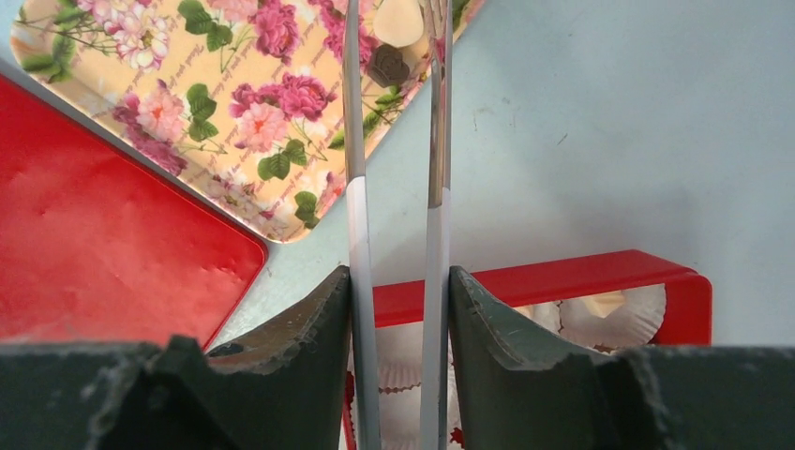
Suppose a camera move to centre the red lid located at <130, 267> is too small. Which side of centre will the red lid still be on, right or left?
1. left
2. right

1.

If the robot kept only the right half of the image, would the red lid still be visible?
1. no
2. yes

1.

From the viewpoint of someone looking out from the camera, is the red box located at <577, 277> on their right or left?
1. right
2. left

1.

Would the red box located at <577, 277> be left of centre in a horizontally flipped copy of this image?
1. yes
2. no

1.

